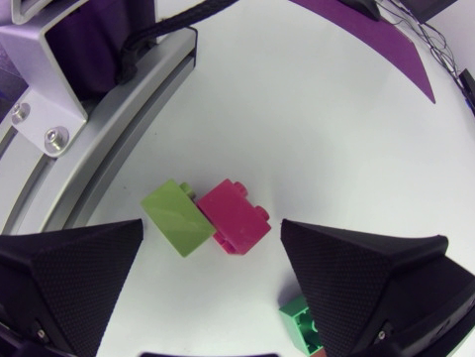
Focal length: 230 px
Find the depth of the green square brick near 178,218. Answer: 0.09 m.
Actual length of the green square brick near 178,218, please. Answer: 0.03 m.
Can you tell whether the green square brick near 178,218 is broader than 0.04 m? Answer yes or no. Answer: No.
